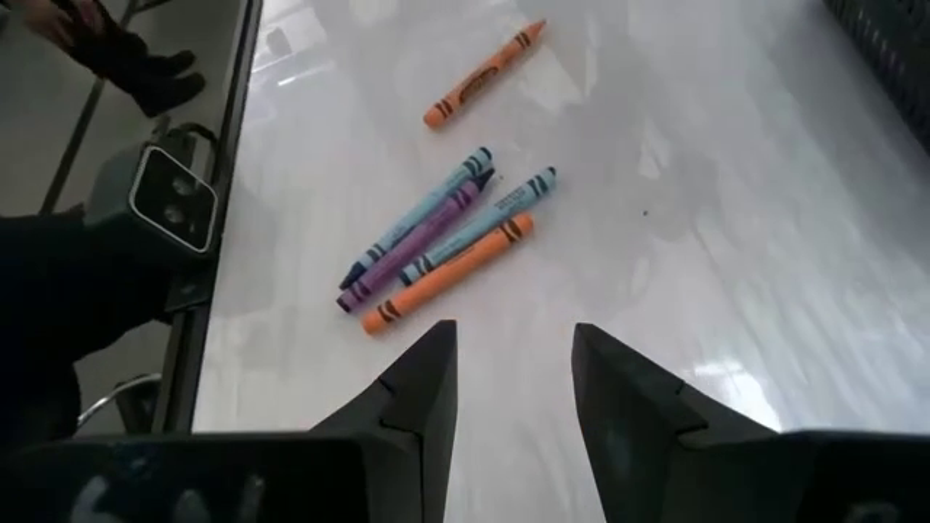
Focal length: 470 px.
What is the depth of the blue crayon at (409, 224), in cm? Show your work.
Real size ≈ 9.1 cm
Edge pixels: (340, 288), (488, 153)
Apparent size = sqrt((488 - 340)^2 + (288 - 153)^2) = 200 px
Depth = focal length * real size / apparent size = 470 * 9.1 / 200 = 21.4 cm
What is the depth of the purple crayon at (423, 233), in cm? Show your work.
Real size ≈ 9.1 cm
Edge pixels: (343, 307), (493, 171)
Apparent size = sqrt((493 - 343)^2 + (307 - 171)^2) = 202 px
Depth = focal length * real size / apparent size = 470 * 9.1 / 202 = 21.2 cm
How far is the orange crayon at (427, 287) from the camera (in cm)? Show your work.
Real size ≈ 8.2 cm
Edge pixels: (365, 329), (530, 219)
Apparent size = sqrt((530 - 365)^2 + (329 - 219)^2) = 198 px
Depth = focal length * real size / apparent size = 470 * 8.2 / 198 = 19.5 cm
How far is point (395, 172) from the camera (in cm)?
24.2
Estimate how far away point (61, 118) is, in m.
1.915
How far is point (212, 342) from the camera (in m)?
0.217
